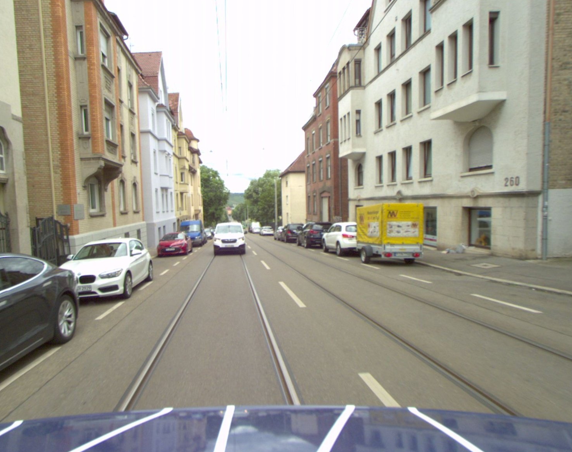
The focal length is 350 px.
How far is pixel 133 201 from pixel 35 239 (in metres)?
11.2

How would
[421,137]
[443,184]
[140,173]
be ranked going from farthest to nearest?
[140,173] → [421,137] → [443,184]

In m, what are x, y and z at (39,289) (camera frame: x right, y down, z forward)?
(-3.33, 0.86, 4.30)

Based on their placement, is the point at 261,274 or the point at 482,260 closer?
the point at 261,274

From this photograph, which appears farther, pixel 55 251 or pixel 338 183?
pixel 338 183

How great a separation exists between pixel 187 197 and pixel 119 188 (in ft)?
99.4

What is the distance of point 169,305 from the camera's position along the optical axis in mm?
7461

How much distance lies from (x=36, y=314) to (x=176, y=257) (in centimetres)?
1681

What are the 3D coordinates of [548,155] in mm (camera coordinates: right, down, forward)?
(7499, -2068, 11773)

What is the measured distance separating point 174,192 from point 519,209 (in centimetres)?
3171

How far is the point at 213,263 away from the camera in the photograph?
51.2ft

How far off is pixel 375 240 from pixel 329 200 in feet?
67.3

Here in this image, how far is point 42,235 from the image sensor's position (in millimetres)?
10204

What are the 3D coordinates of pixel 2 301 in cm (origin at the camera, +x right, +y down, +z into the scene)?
(-327, 87, 360)

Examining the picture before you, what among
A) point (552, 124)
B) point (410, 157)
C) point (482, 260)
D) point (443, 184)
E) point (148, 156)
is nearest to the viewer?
point (552, 124)

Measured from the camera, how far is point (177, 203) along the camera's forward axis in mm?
38720

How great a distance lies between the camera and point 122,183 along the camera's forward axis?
1935 centimetres

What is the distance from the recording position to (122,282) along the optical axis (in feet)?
24.5

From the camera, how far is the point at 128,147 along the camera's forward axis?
2023 cm

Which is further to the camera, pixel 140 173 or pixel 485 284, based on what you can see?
pixel 140 173

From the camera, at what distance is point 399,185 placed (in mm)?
19781

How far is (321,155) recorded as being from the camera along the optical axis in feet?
114

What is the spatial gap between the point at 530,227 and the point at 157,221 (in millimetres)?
23761
